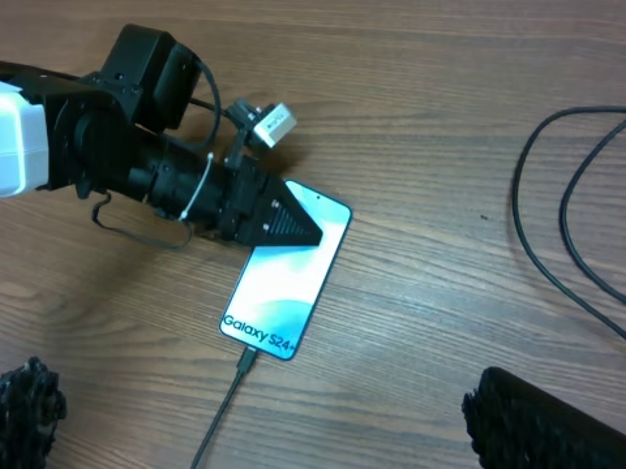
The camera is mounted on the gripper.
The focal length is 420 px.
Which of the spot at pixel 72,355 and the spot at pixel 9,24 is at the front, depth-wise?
The nearer one is the spot at pixel 72,355.

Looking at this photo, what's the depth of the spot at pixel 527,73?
Its depth is about 44.2 centimetres.

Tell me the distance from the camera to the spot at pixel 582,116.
About 42.3 centimetres.

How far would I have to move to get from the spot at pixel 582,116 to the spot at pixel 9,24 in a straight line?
That's roughly 73.2 centimetres.

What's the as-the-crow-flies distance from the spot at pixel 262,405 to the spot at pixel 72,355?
21.1 centimetres or so.

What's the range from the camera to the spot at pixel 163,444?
Around 38.8 centimetres.

